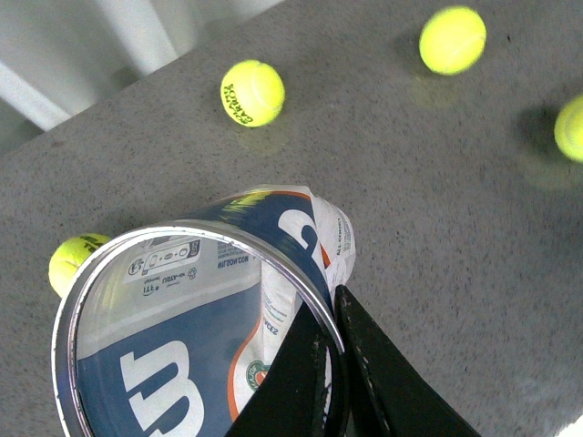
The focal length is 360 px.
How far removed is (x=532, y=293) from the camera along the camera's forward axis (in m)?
0.344

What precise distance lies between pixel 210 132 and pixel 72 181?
0.173 meters

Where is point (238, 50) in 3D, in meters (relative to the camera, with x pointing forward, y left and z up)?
(0.470, 0.069, 0.225)

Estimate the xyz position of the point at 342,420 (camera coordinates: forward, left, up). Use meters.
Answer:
(0.080, -0.011, -0.043)

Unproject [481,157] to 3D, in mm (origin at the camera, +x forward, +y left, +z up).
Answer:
(391, -206, 71)

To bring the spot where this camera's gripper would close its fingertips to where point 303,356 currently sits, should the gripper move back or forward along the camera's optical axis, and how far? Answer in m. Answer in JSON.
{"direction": "back", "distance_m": 0.030}

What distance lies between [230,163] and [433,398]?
37.9 centimetres

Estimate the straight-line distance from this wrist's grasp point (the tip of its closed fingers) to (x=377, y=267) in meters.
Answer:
0.272

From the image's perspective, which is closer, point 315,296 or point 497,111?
point 315,296

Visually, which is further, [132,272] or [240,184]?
[240,184]

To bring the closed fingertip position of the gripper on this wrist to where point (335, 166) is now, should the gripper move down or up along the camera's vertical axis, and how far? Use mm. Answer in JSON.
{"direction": "up", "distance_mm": 85}

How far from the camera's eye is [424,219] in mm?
374

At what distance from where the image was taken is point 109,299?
107 millimetres

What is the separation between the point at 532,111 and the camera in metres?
0.405

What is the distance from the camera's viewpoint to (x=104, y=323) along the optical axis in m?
0.107

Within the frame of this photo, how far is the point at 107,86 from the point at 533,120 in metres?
0.519

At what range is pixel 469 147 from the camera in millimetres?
397

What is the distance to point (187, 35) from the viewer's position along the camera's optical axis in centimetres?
46.5

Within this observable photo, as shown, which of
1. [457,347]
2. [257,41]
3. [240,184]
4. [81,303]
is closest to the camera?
[81,303]

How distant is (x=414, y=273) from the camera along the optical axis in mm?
357

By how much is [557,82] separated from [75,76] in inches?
22.18

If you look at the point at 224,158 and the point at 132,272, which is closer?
the point at 132,272

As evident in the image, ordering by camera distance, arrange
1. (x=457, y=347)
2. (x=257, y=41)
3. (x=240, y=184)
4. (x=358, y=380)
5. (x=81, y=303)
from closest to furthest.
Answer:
(x=358, y=380)
(x=81, y=303)
(x=457, y=347)
(x=240, y=184)
(x=257, y=41)

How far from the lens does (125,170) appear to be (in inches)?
16.71

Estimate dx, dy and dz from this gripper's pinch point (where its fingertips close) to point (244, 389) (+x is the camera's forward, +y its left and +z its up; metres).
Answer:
(0.025, 0.025, -0.037)

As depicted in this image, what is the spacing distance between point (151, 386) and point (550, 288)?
372mm
